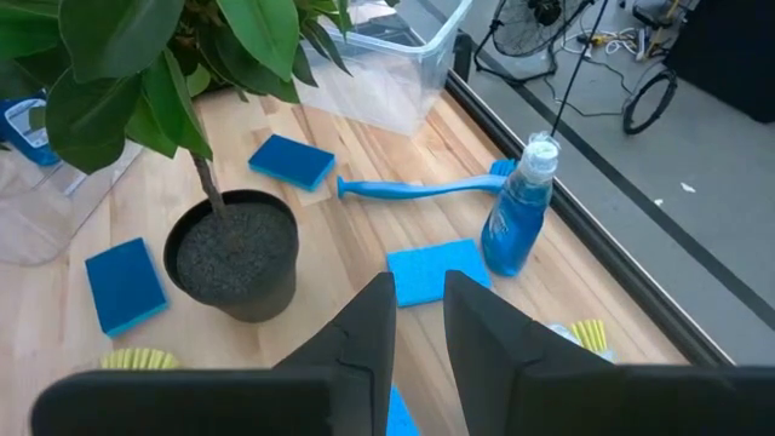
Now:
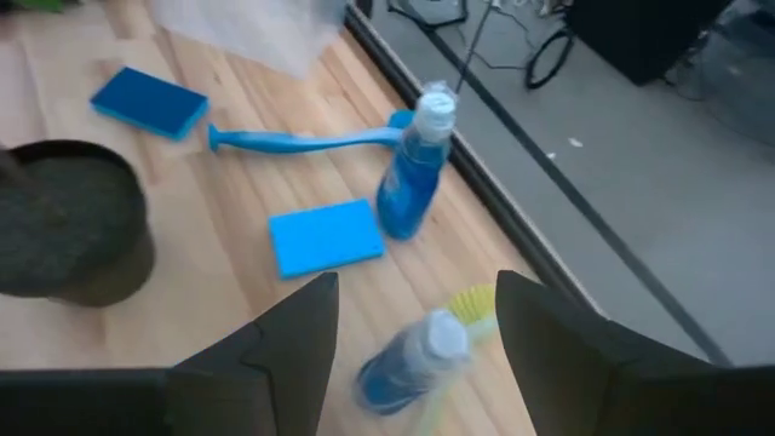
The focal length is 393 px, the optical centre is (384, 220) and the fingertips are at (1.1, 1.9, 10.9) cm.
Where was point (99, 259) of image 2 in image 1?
[266, 280]
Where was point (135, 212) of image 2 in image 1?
[291, 244]
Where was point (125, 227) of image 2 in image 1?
[284, 255]
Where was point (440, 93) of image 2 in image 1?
[543, 142]
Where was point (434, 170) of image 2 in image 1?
[539, 209]
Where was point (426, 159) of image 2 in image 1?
[533, 199]
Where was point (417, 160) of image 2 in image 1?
[523, 200]
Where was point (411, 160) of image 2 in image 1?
[517, 200]
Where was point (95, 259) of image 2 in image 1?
[263, 280]
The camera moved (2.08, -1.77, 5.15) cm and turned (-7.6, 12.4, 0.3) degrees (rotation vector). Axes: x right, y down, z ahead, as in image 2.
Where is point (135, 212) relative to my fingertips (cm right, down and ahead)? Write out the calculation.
Match in image 1: (291, 244)
Lens distortion: small
Without the rotation = (291, 244) rotated by (7.6, -12.4, -0.3) degrees = (195, 192)
Disparity in x = 195 - 135 = 60 px
Pixels from centre = 195 - 384 = -189 px
Depth = (focal length * move right - pixels from centre * move ahead) / disparity = (393 * 2.08 - (-189) * 5.15) / 60 = (817.44 - (-973.35)) / 60 = 1790.79 / 60 = 29.8 cm
Right of the camera: about -19.1 cm
Down from the camera: about -0.6 cm
Offset = (right, down, depth) - fingertips = (-19.1, -0.6, 29.8) - (1.1, 1.9, 10.9) = (-20.2, -2.5, 18.9) cm
Between the fingers? no
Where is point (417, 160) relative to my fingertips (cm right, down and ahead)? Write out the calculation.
Match in image 1: (523, 200)
Lens distortion: small
Without the rotation = (523, 200) rotated by (7.6, -12.4, -0.3) degrees = (434, 149)
Disparity in x = 434 - 417 = 17 px
Pixels from centre = 434 - 384 = 50 px
Depth = (focal length * move right - pixels from centre * move ahead) / disparity = (393 * 2.08 - 50 * 5.15) / 17 = (817.44 - 257.5) / 17 = 559.94 / 17 = 32.9 cm
Right of the camera = (x - centre x) * depth / focal length = (417 - 384) * 32.9 / 393 = 2.8 cm
Down from the camera = (y - centre y) * depth / focal length = (160 - 220) * 32.9 / 393 = -5.0 cm
Offset = (right, down, depth) - fingertips = (2.8, -5.0, 32.9) - (1.1, 1.9, 10.9) = (1.7, -6.9, 22.0) cm
Between the fingers? no
